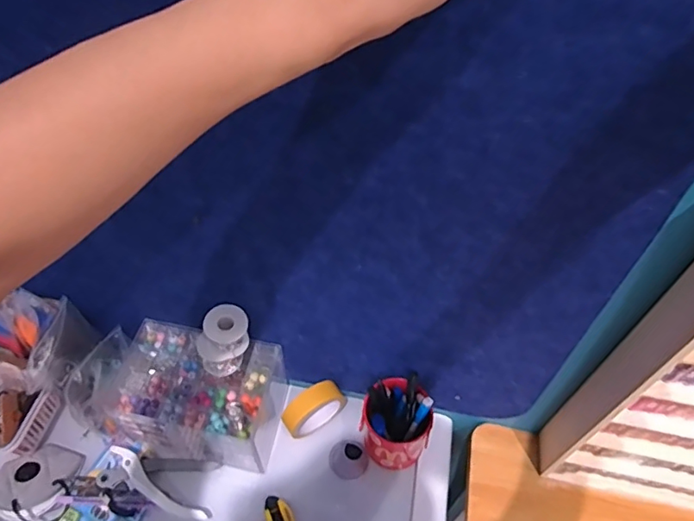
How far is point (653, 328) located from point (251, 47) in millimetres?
472

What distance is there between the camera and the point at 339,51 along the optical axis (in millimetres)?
269

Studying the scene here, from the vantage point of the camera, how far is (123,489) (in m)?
0.73

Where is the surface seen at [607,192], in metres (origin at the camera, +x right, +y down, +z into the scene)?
(0.203, -0.053, 0.420)

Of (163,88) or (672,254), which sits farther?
(672,254)

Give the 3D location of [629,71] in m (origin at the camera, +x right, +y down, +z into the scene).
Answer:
(0.181, -0.122, 0.346)

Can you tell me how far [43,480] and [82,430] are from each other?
8.6 centimetres

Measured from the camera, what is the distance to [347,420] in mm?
819

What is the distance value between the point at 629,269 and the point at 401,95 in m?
0.27

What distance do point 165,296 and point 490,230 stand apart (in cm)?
44.4

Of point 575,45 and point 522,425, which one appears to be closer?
point 575,45

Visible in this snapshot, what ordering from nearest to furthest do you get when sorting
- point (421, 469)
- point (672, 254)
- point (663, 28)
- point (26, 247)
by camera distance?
point (26, 247) < point (663, 28) < point (672, 254) < point (421, 469)

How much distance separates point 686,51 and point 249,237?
40.6cm

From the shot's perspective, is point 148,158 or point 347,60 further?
point 347,60

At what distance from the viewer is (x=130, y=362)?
0.73m

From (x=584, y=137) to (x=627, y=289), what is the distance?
19.4 cm

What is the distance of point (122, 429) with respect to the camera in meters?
0.78

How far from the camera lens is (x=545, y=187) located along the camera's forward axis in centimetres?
42.9

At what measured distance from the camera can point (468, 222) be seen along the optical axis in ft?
1.57

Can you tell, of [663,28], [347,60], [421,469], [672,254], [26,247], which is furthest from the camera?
[421,469]

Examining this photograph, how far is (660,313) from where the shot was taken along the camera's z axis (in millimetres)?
515

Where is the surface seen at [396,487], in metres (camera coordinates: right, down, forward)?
(0.070, 0.329, 0.757)

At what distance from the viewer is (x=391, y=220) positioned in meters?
0.50
